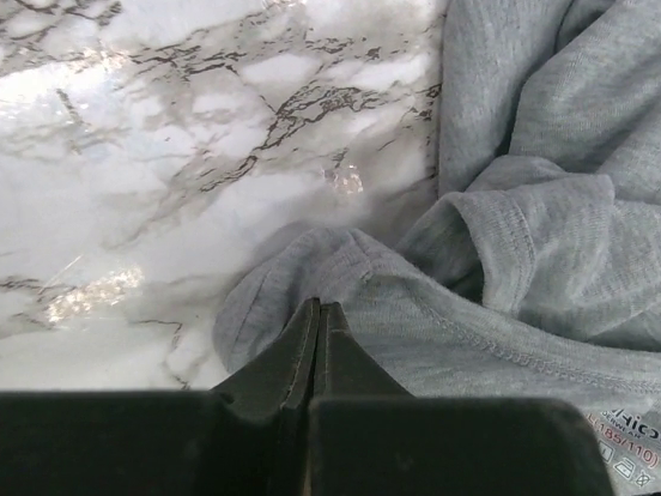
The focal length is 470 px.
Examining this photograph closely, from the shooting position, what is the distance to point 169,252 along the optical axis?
6.33 inches

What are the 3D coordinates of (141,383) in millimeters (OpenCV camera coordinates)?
(-71, 51, 176)

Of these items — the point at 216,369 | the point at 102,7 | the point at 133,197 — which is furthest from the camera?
the point at 216,369

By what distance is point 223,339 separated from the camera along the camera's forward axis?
167 millimetres

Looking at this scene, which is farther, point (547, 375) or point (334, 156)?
point (334, 156)

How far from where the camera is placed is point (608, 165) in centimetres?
14.1

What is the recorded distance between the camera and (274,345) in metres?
0.104

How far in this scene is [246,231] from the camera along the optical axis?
16.6 centimetres

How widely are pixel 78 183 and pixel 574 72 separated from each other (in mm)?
158

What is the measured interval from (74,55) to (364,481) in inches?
5.69

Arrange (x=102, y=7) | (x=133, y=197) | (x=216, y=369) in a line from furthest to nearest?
(x=216, y=369), (x=133, y=197), (x=102, y=7)

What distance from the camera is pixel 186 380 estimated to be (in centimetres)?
18.1

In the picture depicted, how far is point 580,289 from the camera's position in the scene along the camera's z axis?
13.7 centimetres

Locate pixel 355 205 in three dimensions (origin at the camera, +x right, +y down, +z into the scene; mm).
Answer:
(9, -16, 173)

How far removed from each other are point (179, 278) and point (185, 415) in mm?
138

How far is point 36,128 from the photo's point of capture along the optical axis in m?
0.137

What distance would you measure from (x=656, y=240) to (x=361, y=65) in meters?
0.106

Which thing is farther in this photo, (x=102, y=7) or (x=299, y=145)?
(x=299, y=145)

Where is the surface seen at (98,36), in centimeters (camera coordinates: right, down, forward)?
(-6.5, -5.9, 13.3)

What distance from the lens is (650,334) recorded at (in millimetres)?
150

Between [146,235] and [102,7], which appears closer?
[102,7]
